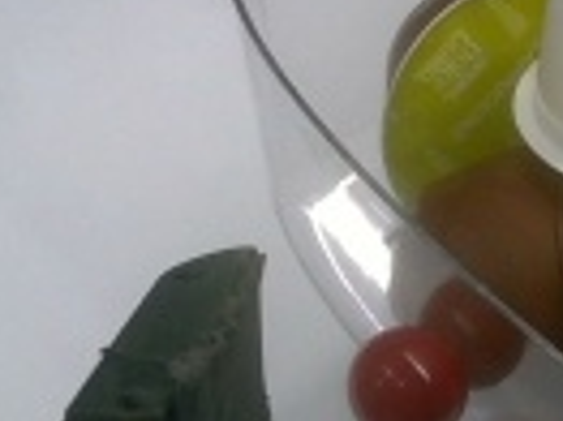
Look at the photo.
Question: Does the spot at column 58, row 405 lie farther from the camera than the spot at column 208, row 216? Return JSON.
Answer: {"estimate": false}

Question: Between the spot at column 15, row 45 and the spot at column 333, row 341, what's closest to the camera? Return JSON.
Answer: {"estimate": "spot at column 333, row 341"}

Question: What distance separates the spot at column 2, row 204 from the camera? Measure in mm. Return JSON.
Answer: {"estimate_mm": 322}

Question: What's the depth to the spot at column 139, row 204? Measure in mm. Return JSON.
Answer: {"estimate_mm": 321}

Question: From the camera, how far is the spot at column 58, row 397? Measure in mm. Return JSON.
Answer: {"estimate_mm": 277}

